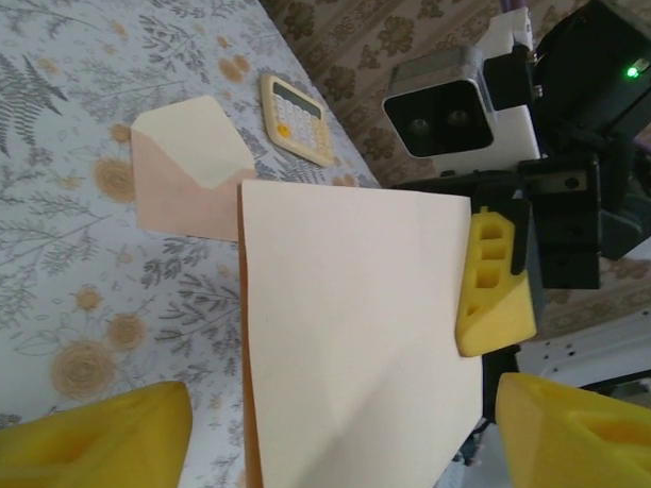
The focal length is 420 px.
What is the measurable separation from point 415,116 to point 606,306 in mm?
709

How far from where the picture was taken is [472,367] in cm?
17.6

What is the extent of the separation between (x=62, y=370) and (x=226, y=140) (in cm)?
32.3

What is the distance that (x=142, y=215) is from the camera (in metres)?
0.387

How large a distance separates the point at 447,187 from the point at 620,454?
167 millimetres

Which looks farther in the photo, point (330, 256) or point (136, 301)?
point (136, 301)

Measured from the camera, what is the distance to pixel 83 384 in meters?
0.294

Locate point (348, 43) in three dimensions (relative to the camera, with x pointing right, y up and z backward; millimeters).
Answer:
(43, 378, -778)

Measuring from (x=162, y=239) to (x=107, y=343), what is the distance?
0.363 ft

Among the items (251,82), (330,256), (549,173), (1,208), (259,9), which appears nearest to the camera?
(330,256)

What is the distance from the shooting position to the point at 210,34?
0.593 metres

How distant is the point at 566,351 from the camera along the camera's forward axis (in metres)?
0.485

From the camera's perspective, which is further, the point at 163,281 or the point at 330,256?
the point at 163,281

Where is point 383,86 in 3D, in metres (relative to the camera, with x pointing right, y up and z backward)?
(0.109, 0.297, -0.779)

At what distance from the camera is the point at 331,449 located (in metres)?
0.094

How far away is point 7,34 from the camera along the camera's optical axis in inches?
14.44

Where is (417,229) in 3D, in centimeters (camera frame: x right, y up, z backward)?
(3.2, 0.5, -14.2)

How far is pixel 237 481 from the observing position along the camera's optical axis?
0.344m

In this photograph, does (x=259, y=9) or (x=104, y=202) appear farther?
(x=259, y=9)

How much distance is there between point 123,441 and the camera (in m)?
0.069

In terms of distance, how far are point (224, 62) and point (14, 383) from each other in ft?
1.571

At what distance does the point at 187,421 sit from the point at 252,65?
63.7cm

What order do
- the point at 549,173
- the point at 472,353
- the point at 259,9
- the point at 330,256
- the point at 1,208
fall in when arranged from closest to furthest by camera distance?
the point at 330,256 → the point at 472,353 → the point at 549,173 → the point at 1,208 → the point at 259,9
